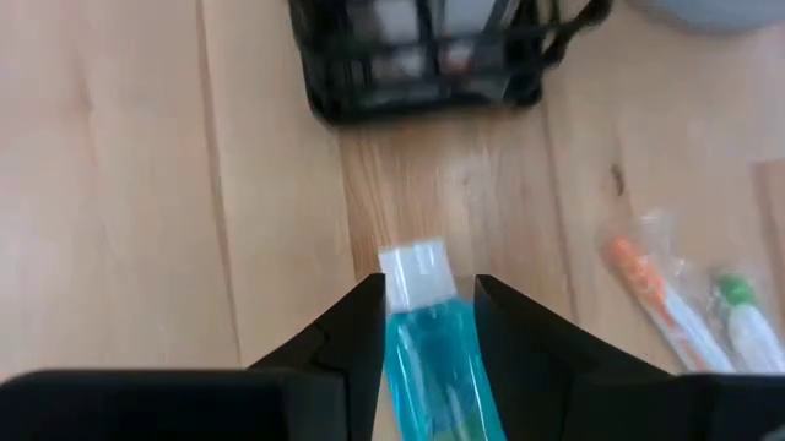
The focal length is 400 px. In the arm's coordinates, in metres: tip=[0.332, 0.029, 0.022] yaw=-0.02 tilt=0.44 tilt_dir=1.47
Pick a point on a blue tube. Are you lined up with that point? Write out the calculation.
Blue tube: pixel (432, 357)
Spot straight below the gripper: (419, 281)
Gap right in the image ≈ 0.005 m
Gap up in the image ≈ -0.026 m
Image right, in the arm's axes = (cos(yaw), sin(yaw)) = (cos(-0.02), sin(-0.02)) = (1.000, -0.020)
Image up, in the arm's axes = (-sin(yaw), cos(yaw)) = (0.020, 1.000)
Move = gap right · image right + gap up · image up = 0.005 · (1.000, -0.020) + (-0.026) · (0.020, 1.000) = (0.004, -0.026) m
Goal = tip + move = (0.332, 0.029) + (0.004, -0.026) = (0.336, 0.003) m
Distance to move = √(0.004² + (-0.026)²) = 0.026 m
Lined up (within 0.02 m)? 0.026 ≥ 0.02, so no
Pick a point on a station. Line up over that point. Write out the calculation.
Station: pixel (417, 61)
Spot straight below the gripper: (419, 281)
Gap right in the image ≈ -0.002 m
Gap up in the image ≈ 0.069 m
Image right, in the arm's axes = (cos(yaw), sin(yaw)) = (cos(-0.02), sin(-0.02)) = (1.000, -0.020)
Image up, in the arm's axes = (-sin(yaw), cos(yaw)) = (0.020, 1.000)
Move = gap right · image right + gap up · image up = -0.002 · (1.000, -0.020) + 0.069 · (0.020, 1.000) = (-0.001, 0.069) m
Goal = tip + move = (0.332, 0.029) + (-0.001, 0.069) = (0.331, 0.098) m
Distance to move = √((-0.001)² + 0.069²) = 0.069 m
Already lined up (within 0.02 m)? 0.069 ≥ 0.02, so no
